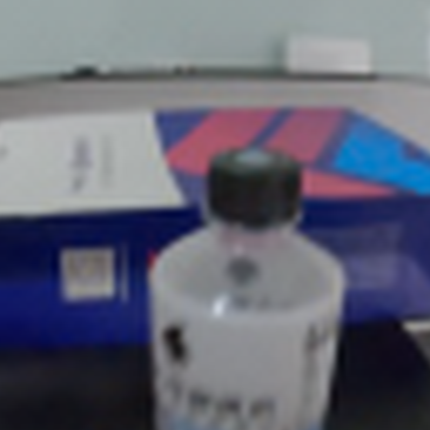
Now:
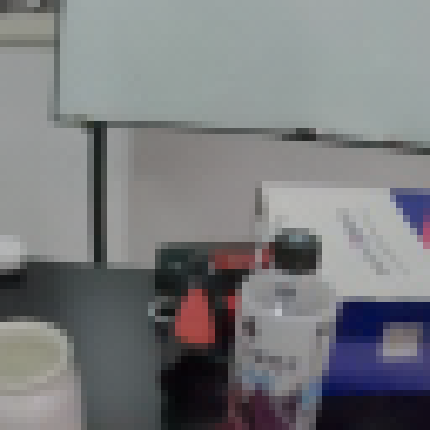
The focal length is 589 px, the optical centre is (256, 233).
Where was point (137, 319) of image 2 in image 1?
out of view
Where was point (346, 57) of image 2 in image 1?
out of view
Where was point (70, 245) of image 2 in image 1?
out of view
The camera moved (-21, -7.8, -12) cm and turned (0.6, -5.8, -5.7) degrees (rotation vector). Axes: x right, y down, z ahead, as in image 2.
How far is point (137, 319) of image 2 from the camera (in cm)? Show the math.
In image 1: out of view, so can't triangulate
Depth ≈ 61.6 cm
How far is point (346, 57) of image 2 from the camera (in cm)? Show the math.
In image 1: out of view, so can't triangulate
Depth ≈ 92.7 cm
